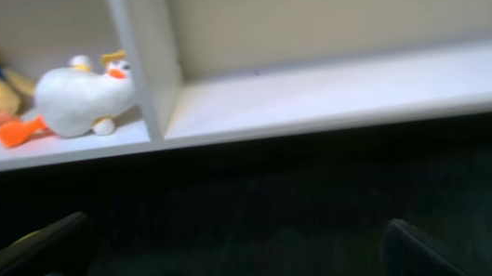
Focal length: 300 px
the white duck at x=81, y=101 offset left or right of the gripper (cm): left 19.1
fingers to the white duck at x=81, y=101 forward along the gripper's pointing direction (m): 0.219
